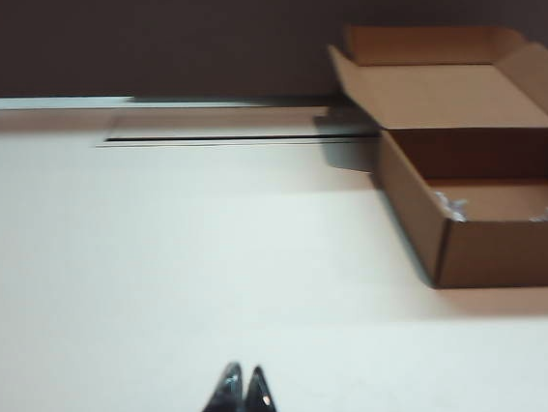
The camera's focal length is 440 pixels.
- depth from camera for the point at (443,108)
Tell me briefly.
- In camera coordinates, the point at (443,108) has a depth of 506 mm.
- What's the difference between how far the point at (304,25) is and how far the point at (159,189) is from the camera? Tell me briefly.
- The difference in camera distance, the point at (304,25) minus the point at (159,189), is 170 mm.
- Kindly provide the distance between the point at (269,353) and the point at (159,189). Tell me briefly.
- The point at (159,189) lies at a distance from the point at (269,353) of about 257 mm.
